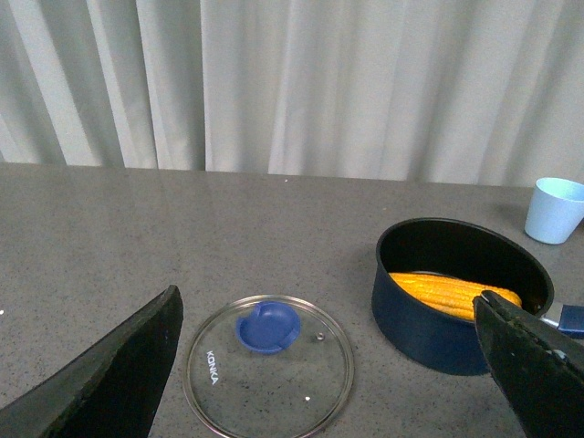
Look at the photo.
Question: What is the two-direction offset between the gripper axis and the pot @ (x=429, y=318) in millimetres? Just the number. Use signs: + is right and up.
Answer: 114, -163

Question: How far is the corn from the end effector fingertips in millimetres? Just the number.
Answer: 314

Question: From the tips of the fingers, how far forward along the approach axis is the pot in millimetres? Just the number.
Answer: 159

